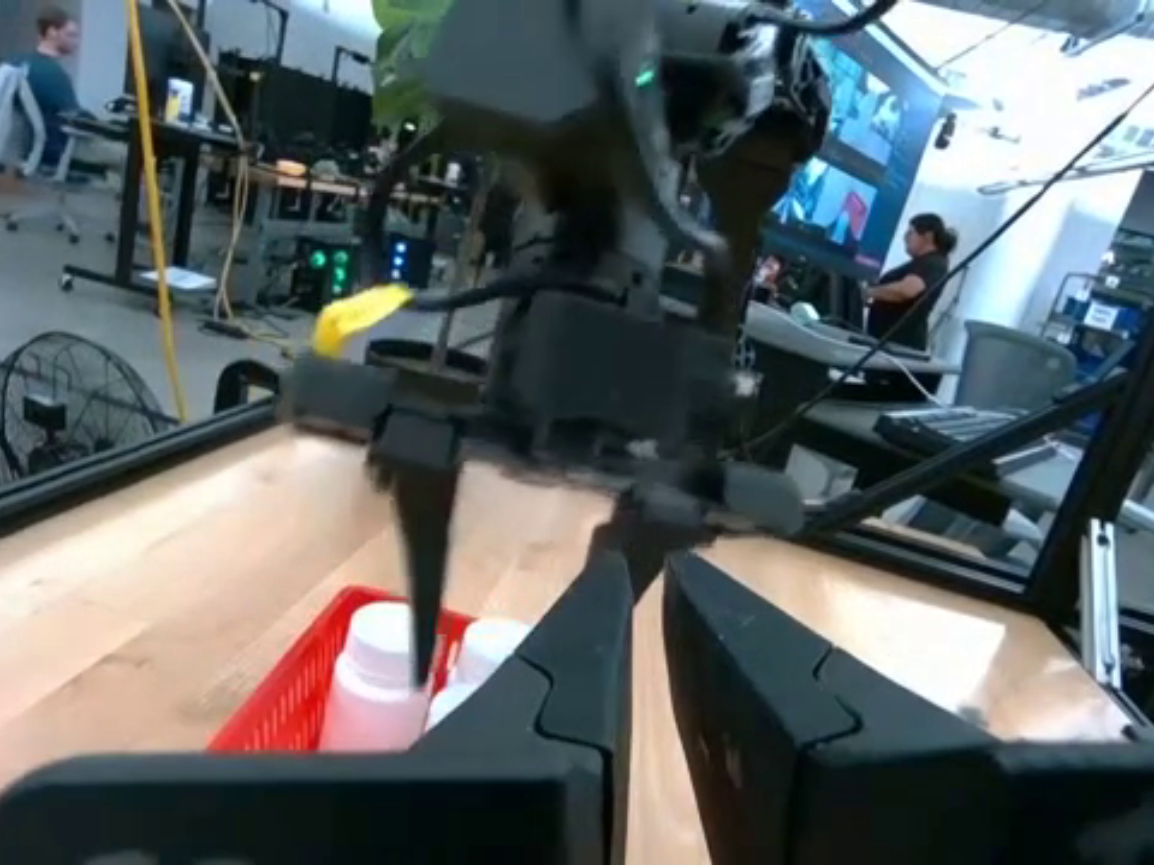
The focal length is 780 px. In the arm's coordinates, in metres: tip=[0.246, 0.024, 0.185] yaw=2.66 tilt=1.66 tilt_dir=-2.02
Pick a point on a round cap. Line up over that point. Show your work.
Round cap: at (479, 640)
Spot straight below the gripper: below the image
Error right in the image ≈ -0.018 m
Error up in the image ≈ 0.184 m
Image right, in the arm's axes = (cos(yaw), sin(yaw)) = (cos(2.66), sin(2.66)) = (-0.886, 0.463)
Image up, in the arm's axes = (-sin(yaw), cos(yaw)) = (-0.463, -0.886)
Move = error right · image right + error up · image up = -0.018 · (-0.886, 0.463) + 0.184 · (-0.463, -0.886) = (-0.069, -0.171) m
New position = tip + move = (0.246, 0.024) + (-0.069, -0.171) = (0.177, -0.147) m
Distance to move = √((-0.069)² + (-0.171)²) = 0.184 m
Lined up already (within 0.02 m)? 0.184 ≥ 0.02, so no
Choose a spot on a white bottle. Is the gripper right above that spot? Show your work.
White bottle: at (378, 707)
Spot straight below the gripper: below the image
Error right in the image ≈ -0.048 m
Error up in the image ≈ 0.154 m
Image right, in the arm's axes = (cos(yaw), sin(yaw)) = (cos(2.66), sin(2.66)) = (-0.886, 0.463)
Image up, in the arm's axes = (-sin(yaw), cos(yaw)) = (-0.463, -0.886)
Move = error right · image right + error up · image up = -0.048 · (-0.886, 0.463) + 0.154 · (-0.463, -0.886) = (-0.029, -0.159) m
New position = tip + move = (0.246, 0.024) + (-0.029, -0.159) = (0.217, -0.135) m
Distance to move = √((-0.029)² + (-0.159)²) = 0.162 m
Lined up (within 0.02 m)? 0.162 ≥ 0.02, so no
